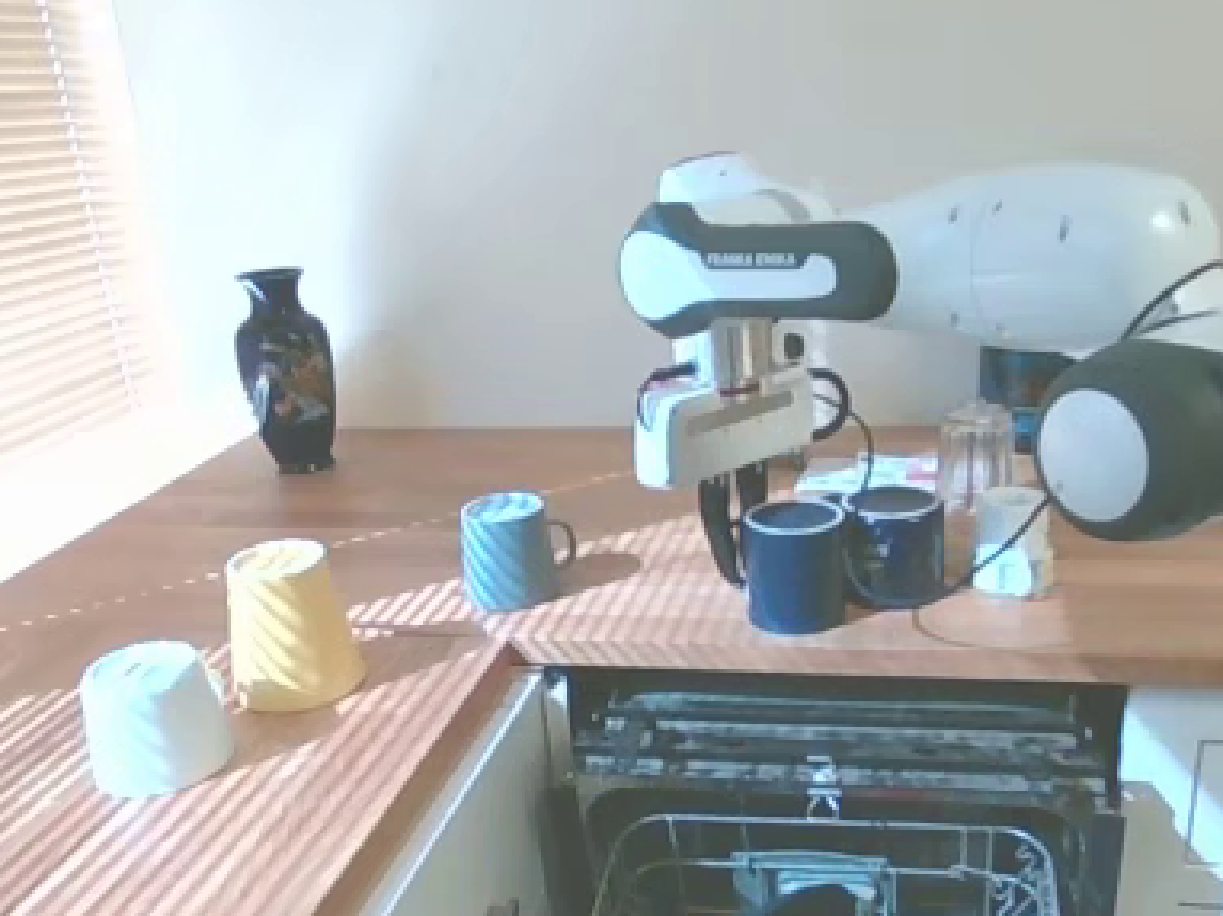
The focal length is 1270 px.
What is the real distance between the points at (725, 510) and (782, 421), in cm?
10.0
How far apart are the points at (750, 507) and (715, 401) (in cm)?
11.0
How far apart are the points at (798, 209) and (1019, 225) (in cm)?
26.1
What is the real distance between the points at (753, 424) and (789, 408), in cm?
4.9
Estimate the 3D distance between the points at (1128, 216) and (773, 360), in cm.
42.4
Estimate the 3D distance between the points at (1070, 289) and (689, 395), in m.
0.392
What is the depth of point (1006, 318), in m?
0.736
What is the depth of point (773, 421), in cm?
110.9
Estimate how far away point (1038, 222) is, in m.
0.700
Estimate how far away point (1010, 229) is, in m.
0.714
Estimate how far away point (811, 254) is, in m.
0.800
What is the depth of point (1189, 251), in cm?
66.8
